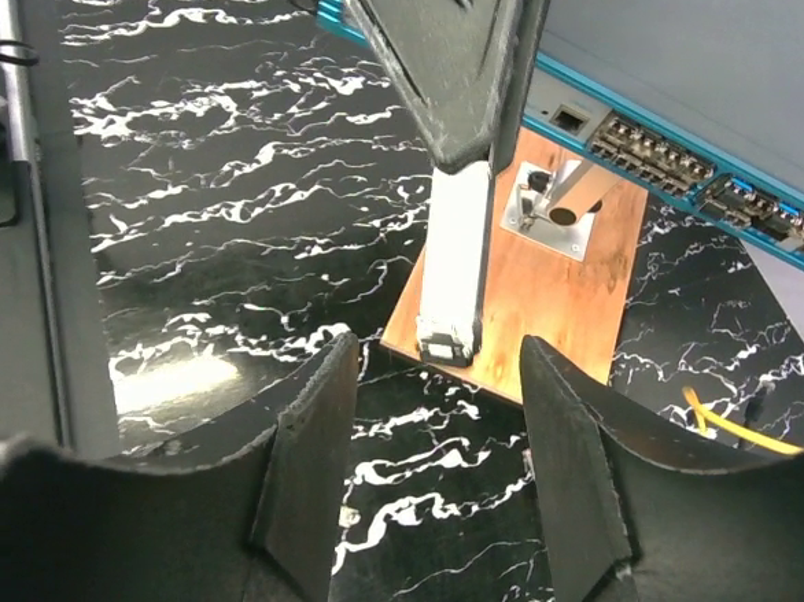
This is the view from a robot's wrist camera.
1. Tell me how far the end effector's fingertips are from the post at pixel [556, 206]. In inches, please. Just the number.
16
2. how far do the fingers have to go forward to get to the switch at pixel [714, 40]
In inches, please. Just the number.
8
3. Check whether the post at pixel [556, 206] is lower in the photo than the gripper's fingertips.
no
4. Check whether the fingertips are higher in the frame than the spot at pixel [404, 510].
yes
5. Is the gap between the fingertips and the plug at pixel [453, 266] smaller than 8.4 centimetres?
yes
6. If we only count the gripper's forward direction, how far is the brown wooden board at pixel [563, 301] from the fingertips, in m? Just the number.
0.26
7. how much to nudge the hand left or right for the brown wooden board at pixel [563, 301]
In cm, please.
right by 13
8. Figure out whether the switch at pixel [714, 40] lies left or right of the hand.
right
